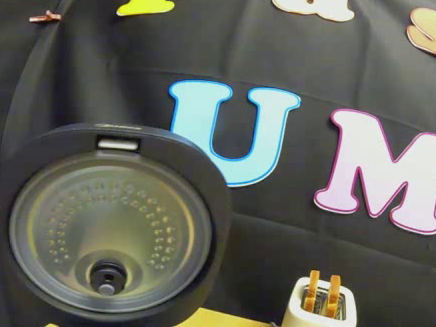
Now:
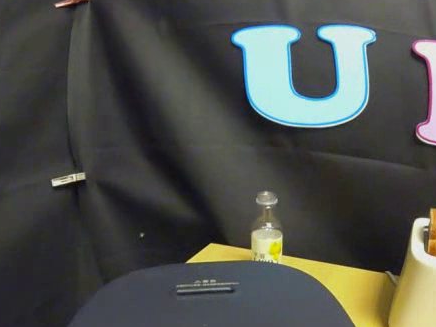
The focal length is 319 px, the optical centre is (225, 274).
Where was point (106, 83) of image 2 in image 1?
[45, 112]
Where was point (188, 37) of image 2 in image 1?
[131, 81]
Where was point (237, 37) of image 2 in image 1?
[175, 88]
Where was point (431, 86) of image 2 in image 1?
[338, 155]
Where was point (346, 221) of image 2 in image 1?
[236, 274]
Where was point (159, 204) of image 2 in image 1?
hidden
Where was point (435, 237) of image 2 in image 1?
[312, 295]
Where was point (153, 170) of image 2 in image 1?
hidden
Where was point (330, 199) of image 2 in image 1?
[224, 253]
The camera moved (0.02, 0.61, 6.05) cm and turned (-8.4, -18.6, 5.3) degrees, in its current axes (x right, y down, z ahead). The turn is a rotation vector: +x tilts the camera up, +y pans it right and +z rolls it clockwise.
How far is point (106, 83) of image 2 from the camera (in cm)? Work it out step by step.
Match in image 1: (45, 112)
Lens distortion: too large to triangulate
Depth by eye ≈ 70.0 cm
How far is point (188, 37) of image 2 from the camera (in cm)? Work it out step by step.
Match in image 1: (131, 81)
Lens distortion: too large to triangulate
Depth by eye ≈ 59.7 cm
